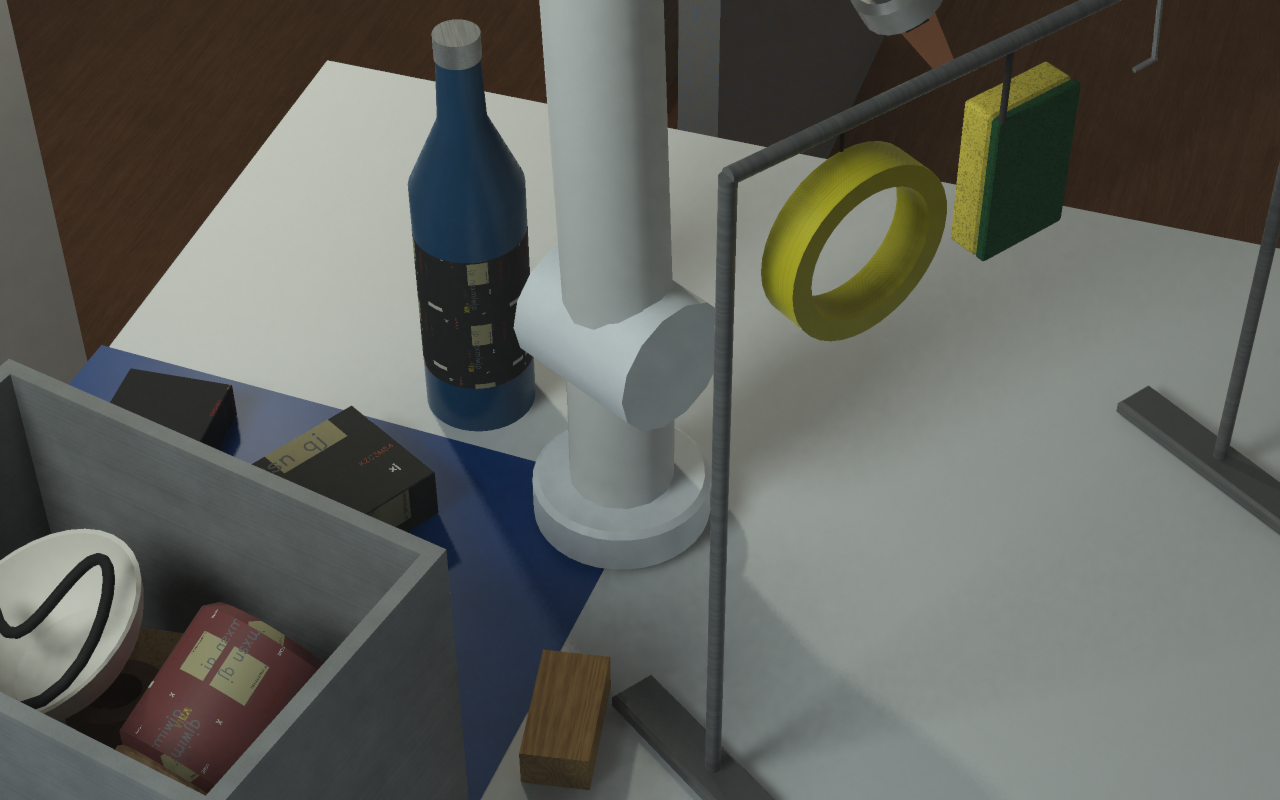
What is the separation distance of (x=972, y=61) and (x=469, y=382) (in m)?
0.537

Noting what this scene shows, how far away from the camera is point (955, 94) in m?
3.464

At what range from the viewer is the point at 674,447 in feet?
5.051

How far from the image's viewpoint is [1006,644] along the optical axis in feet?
4.786

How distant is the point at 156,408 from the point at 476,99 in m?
0.324

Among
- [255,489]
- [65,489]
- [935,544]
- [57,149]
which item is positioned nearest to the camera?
[255,489]

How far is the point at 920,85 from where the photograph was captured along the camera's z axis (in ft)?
3.687

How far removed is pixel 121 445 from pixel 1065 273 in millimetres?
746

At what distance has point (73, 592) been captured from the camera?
1.305 metres

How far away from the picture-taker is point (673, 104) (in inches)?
135.80

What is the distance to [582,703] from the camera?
139.0 centimetres

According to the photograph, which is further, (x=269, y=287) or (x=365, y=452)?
(x=269, y=287)

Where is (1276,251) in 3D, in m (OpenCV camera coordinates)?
(0.476, -0.111, 1.741)

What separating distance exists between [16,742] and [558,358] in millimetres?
421

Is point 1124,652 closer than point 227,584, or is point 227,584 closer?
point 227,584

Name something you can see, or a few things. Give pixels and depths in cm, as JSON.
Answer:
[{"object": "block", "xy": [565, 720], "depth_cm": 138.1}]

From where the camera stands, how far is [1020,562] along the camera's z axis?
151.0cm

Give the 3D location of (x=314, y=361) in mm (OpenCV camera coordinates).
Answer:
(-232, -27, 1657)
